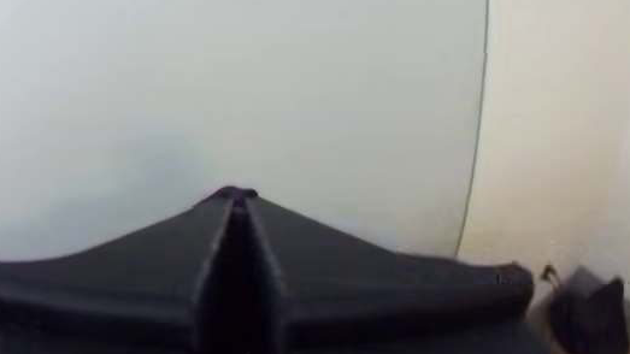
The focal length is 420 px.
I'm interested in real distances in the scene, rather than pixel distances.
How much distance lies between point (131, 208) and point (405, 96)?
42.9 centimetres

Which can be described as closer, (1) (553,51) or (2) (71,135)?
(2) (71,135)

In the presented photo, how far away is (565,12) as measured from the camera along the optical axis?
0.750 m

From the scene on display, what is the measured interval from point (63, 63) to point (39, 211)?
200 mm

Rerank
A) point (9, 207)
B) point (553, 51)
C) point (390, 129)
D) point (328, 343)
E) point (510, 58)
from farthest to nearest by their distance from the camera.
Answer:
point (553, 51)
point (510, 58)
point (390, 129)
point (9, 207)
point (328, 343)

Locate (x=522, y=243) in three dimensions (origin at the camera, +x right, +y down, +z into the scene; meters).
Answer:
(0.598, 0.213, 1.079)

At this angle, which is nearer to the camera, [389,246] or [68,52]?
[68,52]

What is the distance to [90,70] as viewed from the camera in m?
0.400

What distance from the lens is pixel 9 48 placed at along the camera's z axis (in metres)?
0.343

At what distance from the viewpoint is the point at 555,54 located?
0.787 meters

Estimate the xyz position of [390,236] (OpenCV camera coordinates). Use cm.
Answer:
(14.2, 11.3, 75.9)

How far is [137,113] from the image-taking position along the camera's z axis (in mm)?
449

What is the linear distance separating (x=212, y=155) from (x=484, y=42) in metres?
0.500

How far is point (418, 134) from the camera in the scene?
672mm

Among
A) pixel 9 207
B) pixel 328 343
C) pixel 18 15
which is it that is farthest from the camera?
pixel 9 207

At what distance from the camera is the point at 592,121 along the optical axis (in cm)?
102.5

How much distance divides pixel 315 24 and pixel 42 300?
51.1 centimetres

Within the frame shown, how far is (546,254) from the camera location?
1.230m

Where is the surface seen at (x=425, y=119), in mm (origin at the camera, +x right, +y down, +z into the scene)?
(185, -89, 667)

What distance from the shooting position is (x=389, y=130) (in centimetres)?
63.8

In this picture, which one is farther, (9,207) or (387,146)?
(387,146)

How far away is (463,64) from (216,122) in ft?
1.392

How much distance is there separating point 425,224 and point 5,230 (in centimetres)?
71.4
